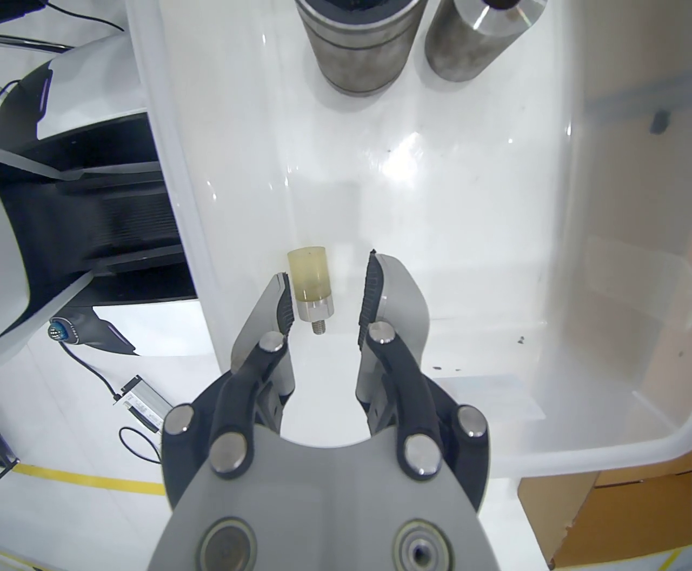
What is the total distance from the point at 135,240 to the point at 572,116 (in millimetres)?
639

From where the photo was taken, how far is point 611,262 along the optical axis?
123 millimetres

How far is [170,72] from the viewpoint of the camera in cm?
7.4

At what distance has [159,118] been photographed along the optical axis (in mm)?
73

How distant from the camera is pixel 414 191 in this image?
0.162 metres

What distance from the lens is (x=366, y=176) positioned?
162 mm

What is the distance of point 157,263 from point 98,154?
0.232 metres

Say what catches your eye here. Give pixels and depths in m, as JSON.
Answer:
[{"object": "shiny steel cylinder", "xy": [476, 39], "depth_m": 0.100}, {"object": "translucent white plastic bin", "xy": [595, 455], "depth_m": 0.097}, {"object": "black core", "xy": [357, 44], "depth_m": 0.087}]

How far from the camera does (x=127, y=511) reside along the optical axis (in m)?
1.157

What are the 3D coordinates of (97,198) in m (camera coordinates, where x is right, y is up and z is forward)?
(-0.430, 0.141, 0.457)

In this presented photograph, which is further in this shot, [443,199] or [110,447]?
[110,447]

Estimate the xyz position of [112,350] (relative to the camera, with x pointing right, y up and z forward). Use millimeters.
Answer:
(-472, -160, 540)

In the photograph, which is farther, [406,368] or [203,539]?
[406,368]

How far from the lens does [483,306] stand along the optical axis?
0.180 metres

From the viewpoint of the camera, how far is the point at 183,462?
61 mm

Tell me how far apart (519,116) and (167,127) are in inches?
6.95

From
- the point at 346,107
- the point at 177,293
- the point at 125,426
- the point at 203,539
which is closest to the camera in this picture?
the point at 203,539

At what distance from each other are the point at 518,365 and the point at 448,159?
162 mm
